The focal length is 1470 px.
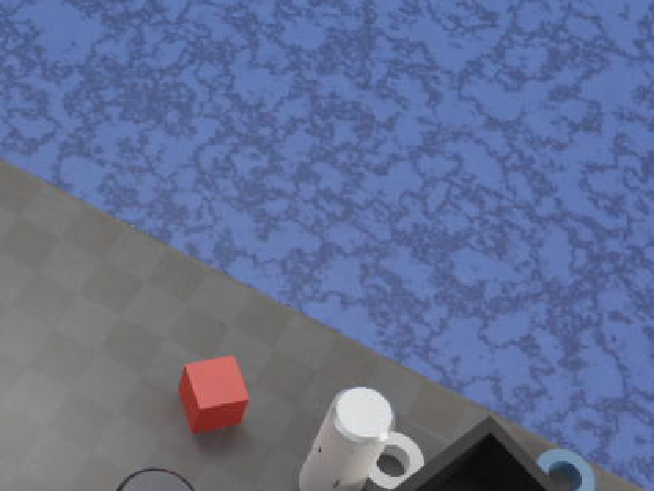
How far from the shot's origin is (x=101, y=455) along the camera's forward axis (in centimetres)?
124.6

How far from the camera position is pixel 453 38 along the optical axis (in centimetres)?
288.5

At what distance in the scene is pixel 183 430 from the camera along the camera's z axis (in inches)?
50.29

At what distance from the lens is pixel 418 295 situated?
2504 millimetres

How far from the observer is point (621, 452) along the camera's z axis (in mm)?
2410

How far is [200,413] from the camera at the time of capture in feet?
4.098

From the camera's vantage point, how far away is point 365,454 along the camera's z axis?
3.848ft

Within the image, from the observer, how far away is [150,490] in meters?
1.103
